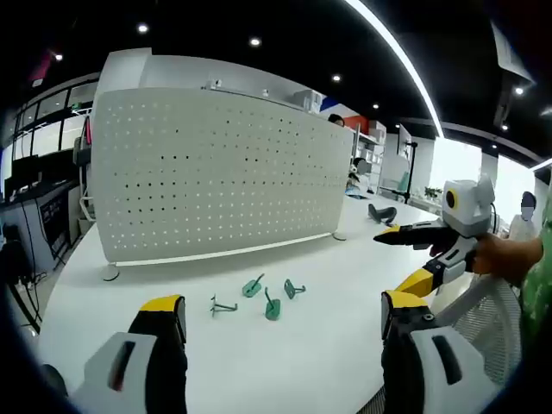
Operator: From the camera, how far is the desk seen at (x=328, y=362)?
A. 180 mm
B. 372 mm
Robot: A. 180 mm
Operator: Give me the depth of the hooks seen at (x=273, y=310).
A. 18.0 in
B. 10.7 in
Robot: B. 10.7 in
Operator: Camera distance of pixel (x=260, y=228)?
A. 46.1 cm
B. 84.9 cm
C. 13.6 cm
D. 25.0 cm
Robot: A. 46.1 cm
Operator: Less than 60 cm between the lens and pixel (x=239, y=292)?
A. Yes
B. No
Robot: A. Yes
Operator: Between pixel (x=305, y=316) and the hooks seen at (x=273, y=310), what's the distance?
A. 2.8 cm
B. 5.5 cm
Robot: B. 5.5 cm
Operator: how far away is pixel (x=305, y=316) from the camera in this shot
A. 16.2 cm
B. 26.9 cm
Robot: B. 26.9 cm
